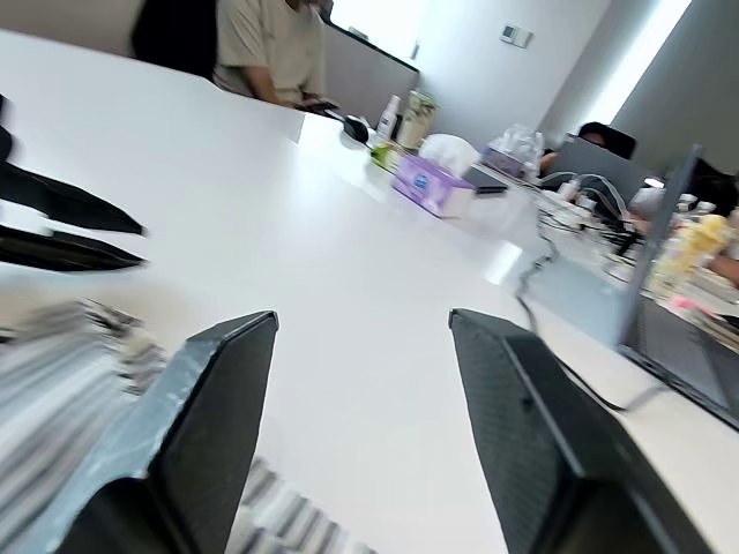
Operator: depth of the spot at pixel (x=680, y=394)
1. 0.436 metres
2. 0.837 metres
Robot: 1
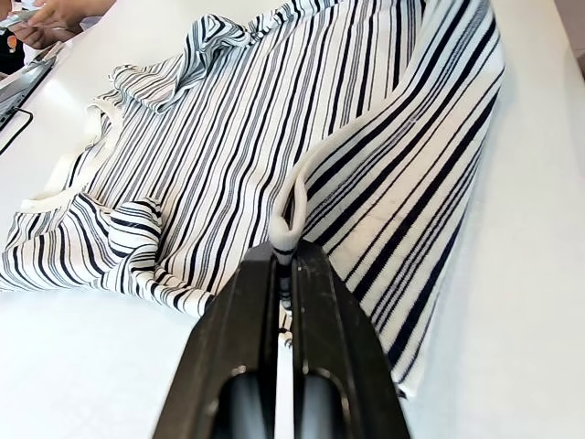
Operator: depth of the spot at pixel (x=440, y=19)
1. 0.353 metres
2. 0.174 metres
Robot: 2
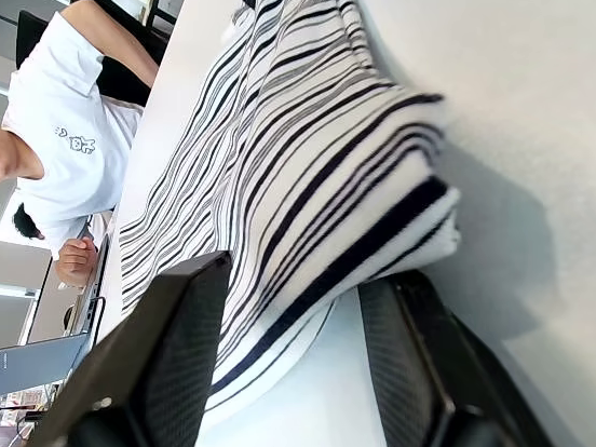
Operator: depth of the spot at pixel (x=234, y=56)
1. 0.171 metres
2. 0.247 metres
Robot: 2
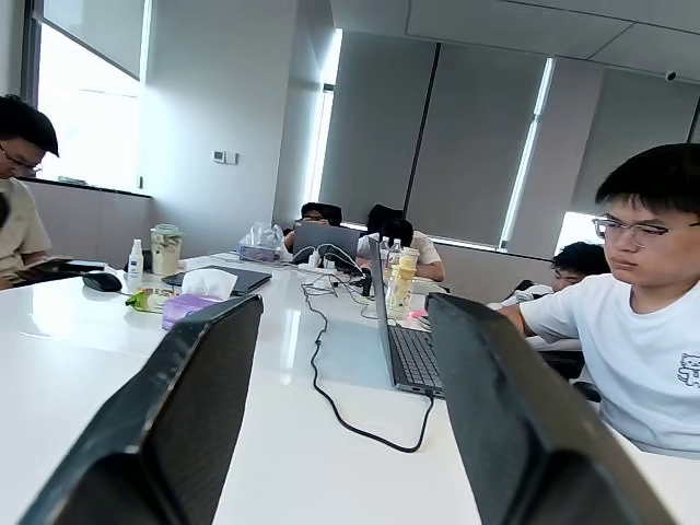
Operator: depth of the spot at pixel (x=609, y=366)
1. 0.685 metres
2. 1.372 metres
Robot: 1
